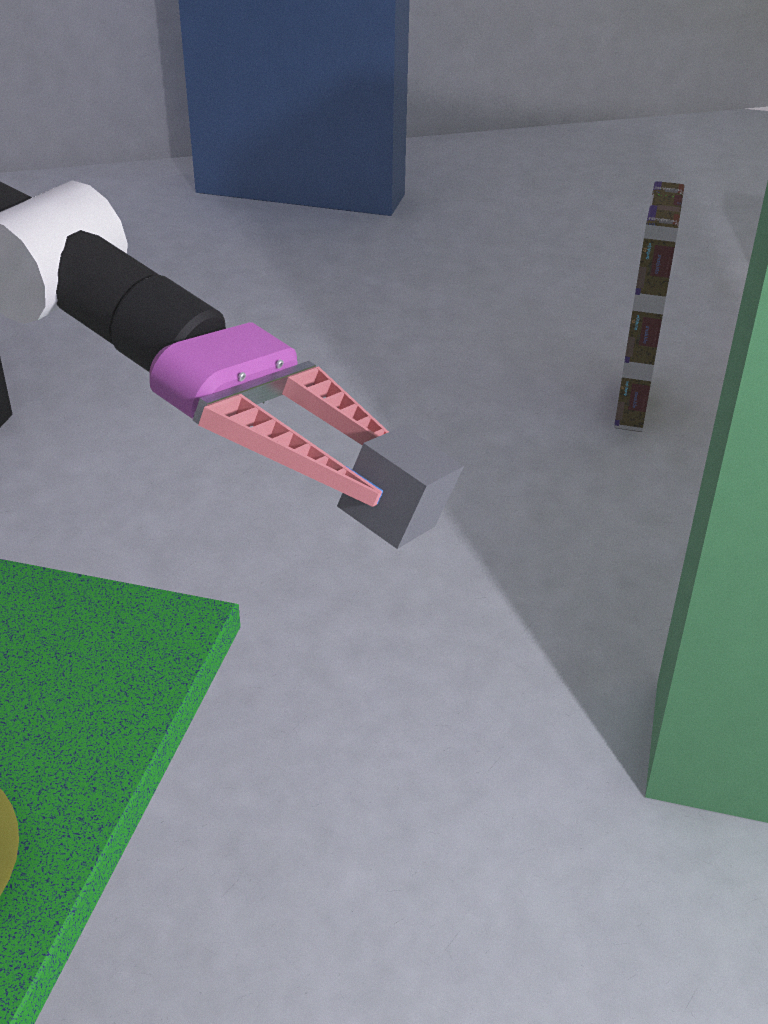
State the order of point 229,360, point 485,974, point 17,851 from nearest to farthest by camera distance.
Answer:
point 229,360, point 17,851, point 485,974

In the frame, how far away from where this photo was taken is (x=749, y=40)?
444.9cm

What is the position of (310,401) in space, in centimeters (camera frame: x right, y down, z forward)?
(-3.9, -5.9, 63.2)

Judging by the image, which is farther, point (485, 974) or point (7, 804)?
point (485, 974)

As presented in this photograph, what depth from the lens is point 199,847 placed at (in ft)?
6.101

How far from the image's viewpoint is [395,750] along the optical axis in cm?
202.1

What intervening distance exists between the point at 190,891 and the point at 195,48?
106.39 inches

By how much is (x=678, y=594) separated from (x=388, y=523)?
148.0cm

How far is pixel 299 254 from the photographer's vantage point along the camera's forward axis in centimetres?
354.2

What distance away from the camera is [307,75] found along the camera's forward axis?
3562 millimetres

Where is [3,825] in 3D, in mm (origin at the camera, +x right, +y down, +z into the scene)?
(-250, 206, 776)

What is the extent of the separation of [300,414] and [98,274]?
2223 mm

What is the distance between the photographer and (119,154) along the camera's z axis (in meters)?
4.081

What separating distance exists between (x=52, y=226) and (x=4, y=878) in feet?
1.323

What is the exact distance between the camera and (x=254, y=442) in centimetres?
57.6

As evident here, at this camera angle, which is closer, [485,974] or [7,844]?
[7,844]

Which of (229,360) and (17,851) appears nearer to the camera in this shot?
(229,360)

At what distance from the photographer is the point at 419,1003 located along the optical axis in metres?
1.658

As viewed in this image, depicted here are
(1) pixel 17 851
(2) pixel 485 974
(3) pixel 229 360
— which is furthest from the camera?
(2) pixel 485 974

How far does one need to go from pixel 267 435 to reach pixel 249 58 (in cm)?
328.8

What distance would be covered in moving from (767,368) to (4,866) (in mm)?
1064

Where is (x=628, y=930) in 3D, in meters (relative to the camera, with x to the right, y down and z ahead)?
(0.363, 0.622, 1.753)

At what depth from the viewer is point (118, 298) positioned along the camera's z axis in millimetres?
624
